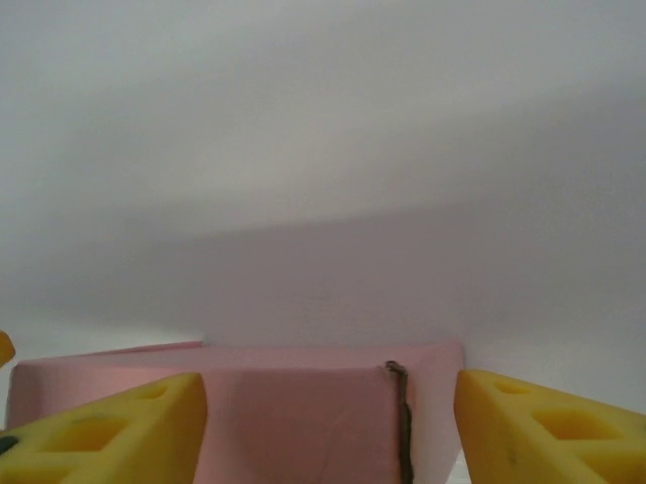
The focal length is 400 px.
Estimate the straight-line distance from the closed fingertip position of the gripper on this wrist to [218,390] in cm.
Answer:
2.9

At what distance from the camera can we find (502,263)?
0.579 ft

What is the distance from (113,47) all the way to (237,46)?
0.151 meters

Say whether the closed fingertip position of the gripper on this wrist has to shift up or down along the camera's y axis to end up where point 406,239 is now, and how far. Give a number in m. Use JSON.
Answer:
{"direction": "up", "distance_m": 0.037}

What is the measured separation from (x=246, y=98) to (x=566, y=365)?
0.784ft

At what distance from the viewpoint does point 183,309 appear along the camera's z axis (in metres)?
0.247

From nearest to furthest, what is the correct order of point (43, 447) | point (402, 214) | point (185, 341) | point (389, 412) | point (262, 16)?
point (43, 447)
point (389, 412)
point (402, 214)
point (185, 341)
point (262, 16)

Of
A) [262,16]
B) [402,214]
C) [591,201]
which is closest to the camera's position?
[591,201]

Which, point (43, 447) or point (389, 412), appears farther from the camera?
point (389, 412)

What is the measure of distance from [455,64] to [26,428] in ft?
0.741

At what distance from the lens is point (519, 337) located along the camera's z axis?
0.167 metres

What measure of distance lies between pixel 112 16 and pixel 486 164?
1.235 ft

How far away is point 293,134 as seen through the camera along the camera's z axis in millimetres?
244

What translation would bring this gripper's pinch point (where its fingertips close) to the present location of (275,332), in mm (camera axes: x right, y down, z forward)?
(-28, 14, 122)

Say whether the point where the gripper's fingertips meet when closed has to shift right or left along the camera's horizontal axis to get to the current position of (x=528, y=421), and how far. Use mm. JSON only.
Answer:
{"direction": "right", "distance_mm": 34}

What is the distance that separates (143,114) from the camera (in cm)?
31.2

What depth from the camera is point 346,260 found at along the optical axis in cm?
20.8

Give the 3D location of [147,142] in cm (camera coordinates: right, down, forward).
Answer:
(-13.6, -7.6, 30.2)

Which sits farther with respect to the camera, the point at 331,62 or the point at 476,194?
the point at 331,62

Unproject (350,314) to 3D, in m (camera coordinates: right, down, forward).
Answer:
(0.013, 0.037, 0.200)

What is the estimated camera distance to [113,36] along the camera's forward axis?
14.19 inches

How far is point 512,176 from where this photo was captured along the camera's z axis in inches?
7.23

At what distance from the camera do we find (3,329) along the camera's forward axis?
1.056 feet

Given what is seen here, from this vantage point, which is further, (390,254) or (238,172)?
(238,172)

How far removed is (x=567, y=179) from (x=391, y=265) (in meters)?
0.088

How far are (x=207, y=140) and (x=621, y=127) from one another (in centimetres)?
23.6

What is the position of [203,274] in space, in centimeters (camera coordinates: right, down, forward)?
(-7.6, 2.1, 24.7)
